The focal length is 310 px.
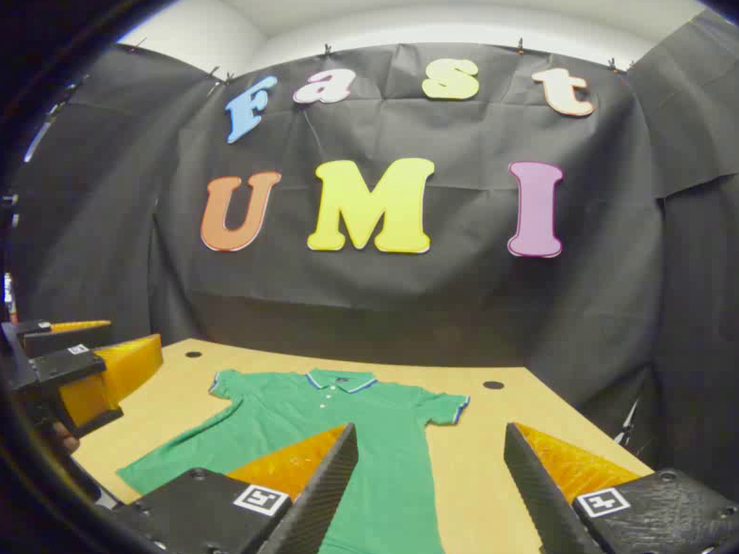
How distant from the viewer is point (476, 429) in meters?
0.455

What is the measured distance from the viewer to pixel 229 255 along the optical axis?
92.5 cm

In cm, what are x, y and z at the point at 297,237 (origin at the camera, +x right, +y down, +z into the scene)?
(-21.8, -13.4, 88.1)

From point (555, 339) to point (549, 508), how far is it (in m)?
0.829

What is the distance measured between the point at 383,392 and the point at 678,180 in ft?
3.408

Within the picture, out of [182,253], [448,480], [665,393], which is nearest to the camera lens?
[448,480]

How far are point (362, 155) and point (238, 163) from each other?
0.484m

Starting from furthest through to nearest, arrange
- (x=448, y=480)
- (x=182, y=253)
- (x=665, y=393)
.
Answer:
(x=182, y=253)
(x=665, y=393)
(x=448, y=480)

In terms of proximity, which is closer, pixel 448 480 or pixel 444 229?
pixel 448 480

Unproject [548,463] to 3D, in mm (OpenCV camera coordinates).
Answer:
(66, 84, 81)

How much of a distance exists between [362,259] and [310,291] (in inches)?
7.25

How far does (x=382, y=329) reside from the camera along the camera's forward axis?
0.833 meters

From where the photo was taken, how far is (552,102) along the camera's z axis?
0.706m

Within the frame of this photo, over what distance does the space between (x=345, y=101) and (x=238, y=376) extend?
102.0 centimetres

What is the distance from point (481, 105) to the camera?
31.30 inches

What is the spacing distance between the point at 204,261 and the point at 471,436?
98.6cm

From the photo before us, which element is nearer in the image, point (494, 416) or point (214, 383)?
point (494, 416)

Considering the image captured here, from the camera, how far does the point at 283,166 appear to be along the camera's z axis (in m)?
0.924

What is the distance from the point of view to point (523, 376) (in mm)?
709

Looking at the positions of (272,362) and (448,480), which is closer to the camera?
(448,480)

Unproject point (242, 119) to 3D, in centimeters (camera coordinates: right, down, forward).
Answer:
(-56.4, -72.4, 99.6)

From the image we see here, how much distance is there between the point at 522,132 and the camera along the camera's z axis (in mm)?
748

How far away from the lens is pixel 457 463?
1.177 ft
